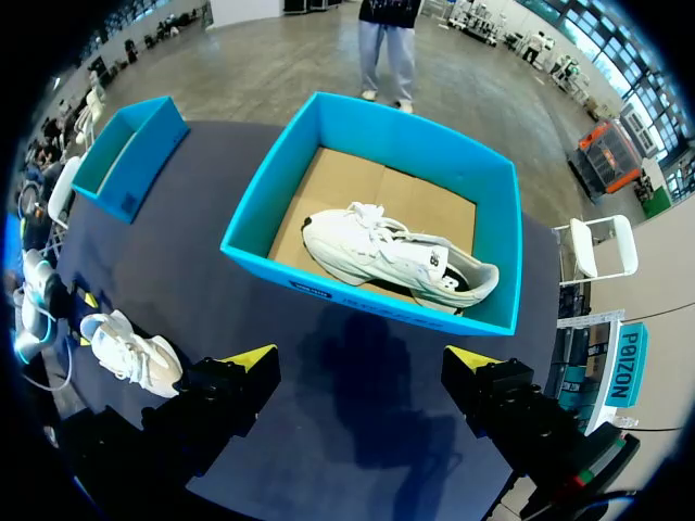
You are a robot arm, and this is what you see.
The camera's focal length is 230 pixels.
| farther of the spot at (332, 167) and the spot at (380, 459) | the spot at (332, 167) |
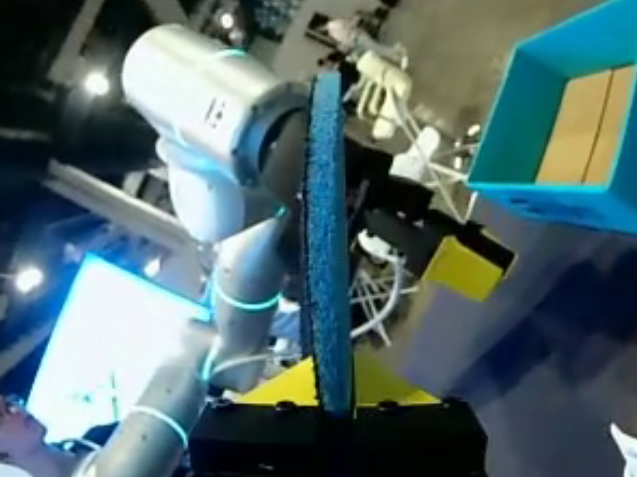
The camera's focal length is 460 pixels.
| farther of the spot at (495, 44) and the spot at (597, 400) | the spot at (495, 44) |
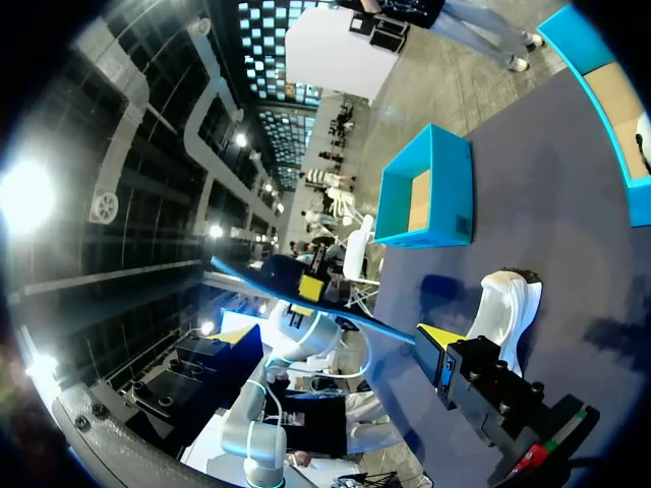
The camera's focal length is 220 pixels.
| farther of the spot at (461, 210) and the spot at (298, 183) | the spot at (298, 183) |
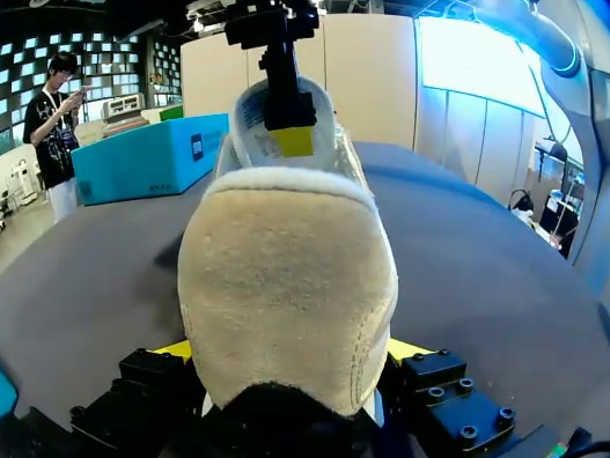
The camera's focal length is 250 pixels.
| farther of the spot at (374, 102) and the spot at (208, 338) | the spot at (374, 102) |
